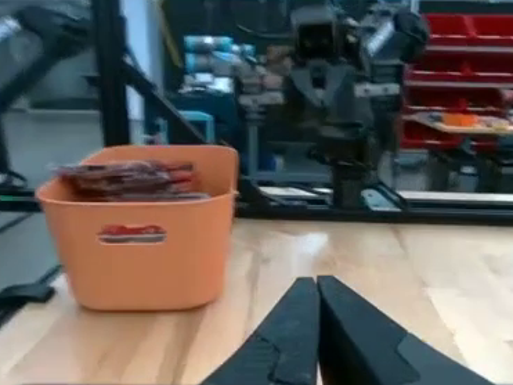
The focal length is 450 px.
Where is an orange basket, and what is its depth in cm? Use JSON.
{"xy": [143, 249], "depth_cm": 40.4}
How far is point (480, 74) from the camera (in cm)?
365.2
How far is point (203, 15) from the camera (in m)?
3.654
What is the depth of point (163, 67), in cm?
378.5
